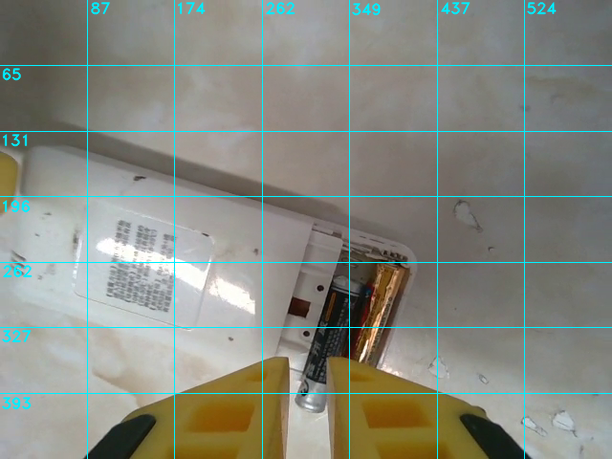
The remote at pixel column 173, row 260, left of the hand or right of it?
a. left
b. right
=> a
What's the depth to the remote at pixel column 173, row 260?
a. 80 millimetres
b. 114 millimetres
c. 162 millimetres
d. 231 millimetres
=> b
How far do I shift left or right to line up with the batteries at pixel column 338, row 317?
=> Right by 9 millimetres
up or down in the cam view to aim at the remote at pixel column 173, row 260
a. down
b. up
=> b
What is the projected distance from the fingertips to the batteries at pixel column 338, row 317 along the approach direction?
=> 24 millimetres
